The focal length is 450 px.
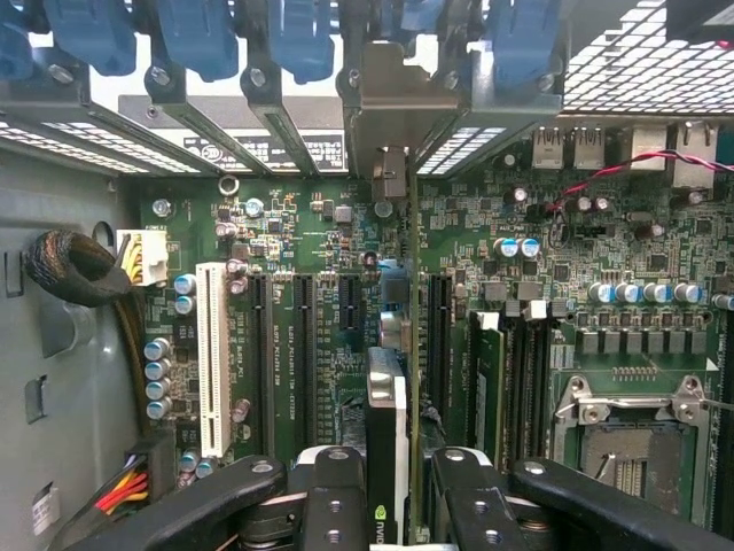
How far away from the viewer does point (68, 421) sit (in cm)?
16.5

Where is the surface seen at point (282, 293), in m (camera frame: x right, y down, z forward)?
(-0.038, 0.006, 0.208)

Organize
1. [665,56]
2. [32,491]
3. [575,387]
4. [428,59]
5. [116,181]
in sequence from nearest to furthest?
[428,59] < [665,56] < [32,491] < [116,181] < [575,387]

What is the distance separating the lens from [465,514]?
8.3cm

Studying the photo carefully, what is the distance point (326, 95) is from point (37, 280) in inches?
5.40

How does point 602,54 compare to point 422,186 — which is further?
point 422,186

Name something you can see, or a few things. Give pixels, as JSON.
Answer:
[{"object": "gpu", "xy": [387, 402]}]

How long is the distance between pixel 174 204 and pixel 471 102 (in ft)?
0.50

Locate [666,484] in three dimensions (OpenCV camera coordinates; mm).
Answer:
(147, 100, 218)

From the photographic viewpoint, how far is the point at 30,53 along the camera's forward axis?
90mm

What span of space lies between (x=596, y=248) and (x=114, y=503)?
0.23m

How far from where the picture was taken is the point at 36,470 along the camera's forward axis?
0.489ft

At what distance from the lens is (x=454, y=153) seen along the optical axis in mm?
145

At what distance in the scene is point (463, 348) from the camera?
21.1 cm

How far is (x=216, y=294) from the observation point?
19.5 centimetres

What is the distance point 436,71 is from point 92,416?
180 mm

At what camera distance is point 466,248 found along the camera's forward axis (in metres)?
0.21

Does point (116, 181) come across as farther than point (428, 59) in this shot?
Yes
